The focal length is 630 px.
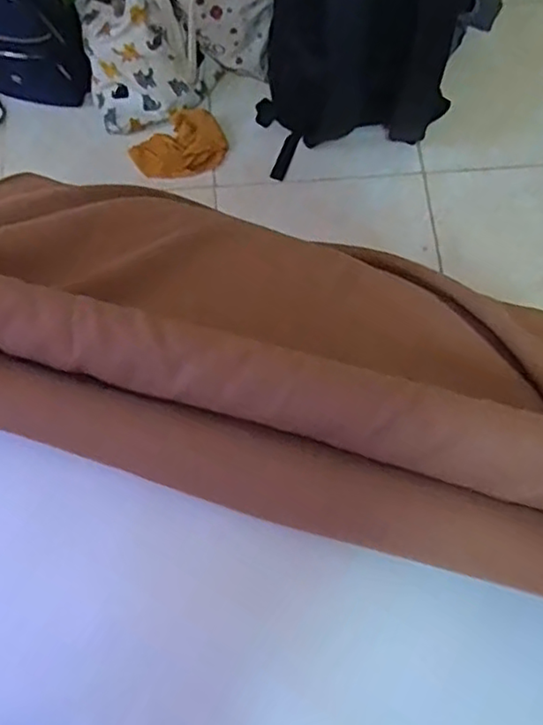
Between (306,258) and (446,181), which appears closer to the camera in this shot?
(306,258)

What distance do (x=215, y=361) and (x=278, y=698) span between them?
136 mm

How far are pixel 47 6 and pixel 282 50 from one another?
0.385m

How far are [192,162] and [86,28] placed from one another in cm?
27.8

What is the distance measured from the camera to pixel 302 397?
0.846 feet

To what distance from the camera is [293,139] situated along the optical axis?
3.804ft

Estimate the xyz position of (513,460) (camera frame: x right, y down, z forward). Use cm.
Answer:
(9.7, 3.9, 25.2)

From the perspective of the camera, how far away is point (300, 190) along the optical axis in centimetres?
114.7

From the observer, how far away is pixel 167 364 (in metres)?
0.265

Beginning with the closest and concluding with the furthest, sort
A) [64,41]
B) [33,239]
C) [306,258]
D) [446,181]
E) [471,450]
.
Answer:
[471,450]
[33,239]
[306,258]
[64,41]
[446,181]

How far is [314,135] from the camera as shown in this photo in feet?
3.569

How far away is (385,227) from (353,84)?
249 mm

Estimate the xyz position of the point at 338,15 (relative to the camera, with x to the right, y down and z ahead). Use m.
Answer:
(0.097, -0.501, 0.885)

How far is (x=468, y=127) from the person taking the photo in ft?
3.840

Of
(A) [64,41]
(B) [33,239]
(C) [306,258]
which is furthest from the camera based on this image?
(A) [64,41]

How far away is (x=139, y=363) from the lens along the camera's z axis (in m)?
0.266

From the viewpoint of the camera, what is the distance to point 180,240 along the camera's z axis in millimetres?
387

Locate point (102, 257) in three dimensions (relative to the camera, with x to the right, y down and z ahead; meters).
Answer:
(-0.096, -0.060, 0.357)

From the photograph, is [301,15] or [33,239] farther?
[301,15]

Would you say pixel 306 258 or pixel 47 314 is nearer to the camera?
pixel 47 314

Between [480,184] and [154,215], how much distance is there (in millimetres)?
912

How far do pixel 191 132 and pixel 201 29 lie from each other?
6.95 inches

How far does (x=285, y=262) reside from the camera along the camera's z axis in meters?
0.381
